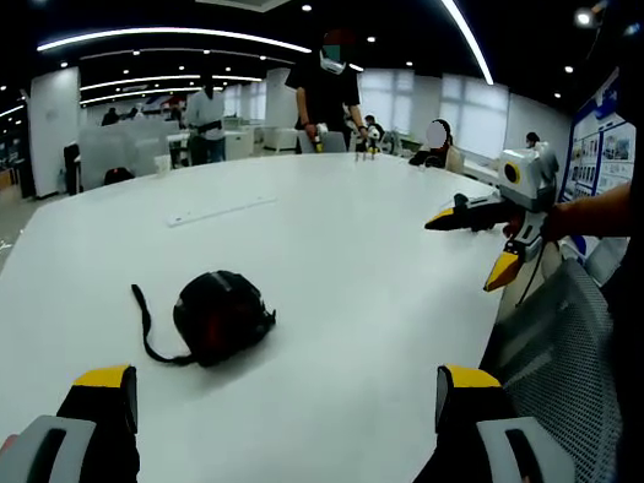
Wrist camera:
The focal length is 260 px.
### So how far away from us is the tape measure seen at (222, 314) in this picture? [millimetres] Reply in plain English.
The tape measure seen at (222, 314) lies at roughly 203mm from the camera.

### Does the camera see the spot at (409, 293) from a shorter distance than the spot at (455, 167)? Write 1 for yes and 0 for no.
1

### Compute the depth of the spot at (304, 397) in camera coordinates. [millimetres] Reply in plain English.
The range from the camera to the spot at (304, 397) is 214mm.

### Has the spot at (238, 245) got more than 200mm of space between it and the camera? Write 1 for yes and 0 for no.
1

